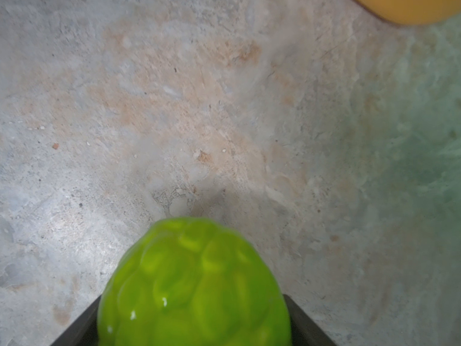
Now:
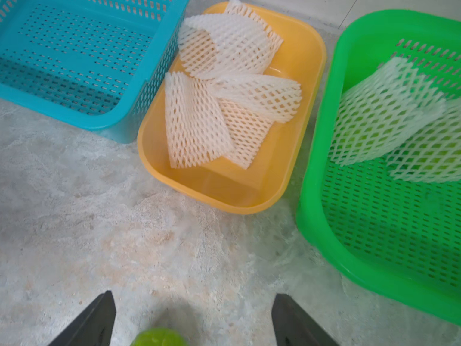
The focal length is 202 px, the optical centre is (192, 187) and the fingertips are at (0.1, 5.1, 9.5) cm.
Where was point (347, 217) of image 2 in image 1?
out of view
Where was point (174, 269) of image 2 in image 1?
[248, 122]
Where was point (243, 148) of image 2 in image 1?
out of view
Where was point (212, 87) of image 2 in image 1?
out of view
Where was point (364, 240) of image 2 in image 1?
out of view
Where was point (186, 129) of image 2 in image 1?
out of view
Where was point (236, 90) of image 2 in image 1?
out of view
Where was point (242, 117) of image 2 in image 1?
out of view
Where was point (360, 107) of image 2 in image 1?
out of view
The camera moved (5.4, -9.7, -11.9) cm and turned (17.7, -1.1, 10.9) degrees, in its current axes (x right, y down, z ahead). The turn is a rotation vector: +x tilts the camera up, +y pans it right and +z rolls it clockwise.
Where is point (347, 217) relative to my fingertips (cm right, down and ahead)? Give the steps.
In image 1: out of view, so can't triangulate
Estimated depth ≈ 24.8 cm
Right of the camera ≈ 19.0 cm
Down from the camera ≈ 3.5 cm
Offset = (right, down, depth) - fingertips = (19.0, 3.5, 24.8) - (0.1, 5.1, 9.5) = (18.9, -1.6, 15.3) cm
Between the fingers? no
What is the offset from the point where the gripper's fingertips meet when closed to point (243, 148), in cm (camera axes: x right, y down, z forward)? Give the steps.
In image 1: out of view, so can't triangulate
Estimated depth ≈ 26.0 cm
Right of the camera ≈ 6.6 cm
Down from the camera ≈ -4.6 cm
Offset = (right, down, depth) - fingertips = (6.6, -4.6, 26.0) - (0.1, 5.1, 9.5) = (6.5, -9.7, 16.5) cm
Between the fingers? no
